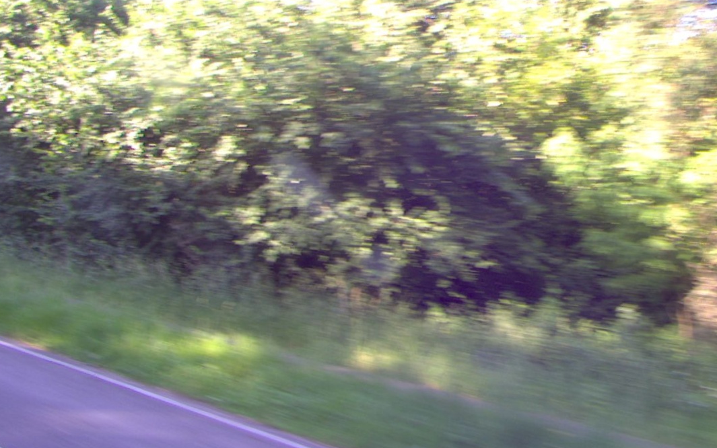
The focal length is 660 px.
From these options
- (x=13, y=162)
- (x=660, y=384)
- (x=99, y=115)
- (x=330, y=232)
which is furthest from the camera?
(x=13, y=162)

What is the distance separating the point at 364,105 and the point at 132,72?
7.74 m

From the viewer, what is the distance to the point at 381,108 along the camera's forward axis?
35.9 feet

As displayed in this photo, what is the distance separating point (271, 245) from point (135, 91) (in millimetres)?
4555

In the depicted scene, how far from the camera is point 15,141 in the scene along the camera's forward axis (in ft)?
62.6

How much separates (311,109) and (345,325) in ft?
12.1

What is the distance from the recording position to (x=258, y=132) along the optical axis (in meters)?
11.7

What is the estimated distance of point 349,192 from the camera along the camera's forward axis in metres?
12.8

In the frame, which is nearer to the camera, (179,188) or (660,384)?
(660,384)

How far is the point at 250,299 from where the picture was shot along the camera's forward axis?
14.5m

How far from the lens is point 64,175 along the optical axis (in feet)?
60.0

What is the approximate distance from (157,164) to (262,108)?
5104mm

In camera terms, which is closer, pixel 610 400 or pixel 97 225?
pixel 610 400

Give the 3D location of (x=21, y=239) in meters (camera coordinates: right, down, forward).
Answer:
(-9.59, 0.50, 20.87)

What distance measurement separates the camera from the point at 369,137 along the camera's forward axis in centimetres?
1104

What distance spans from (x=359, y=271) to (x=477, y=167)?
120 inches

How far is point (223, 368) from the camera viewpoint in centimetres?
796

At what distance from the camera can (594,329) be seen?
11.9 meters

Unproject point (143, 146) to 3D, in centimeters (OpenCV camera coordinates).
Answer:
(-509, -177, 1719)

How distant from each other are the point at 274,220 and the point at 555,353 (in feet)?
22.4

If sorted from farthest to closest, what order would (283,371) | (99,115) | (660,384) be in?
(99,115) > (660,384) > (283,371)

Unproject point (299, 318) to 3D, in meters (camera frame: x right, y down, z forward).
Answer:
(-1.03, 1.63, 12.05)

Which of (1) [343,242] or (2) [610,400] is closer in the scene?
(2) [610,400]
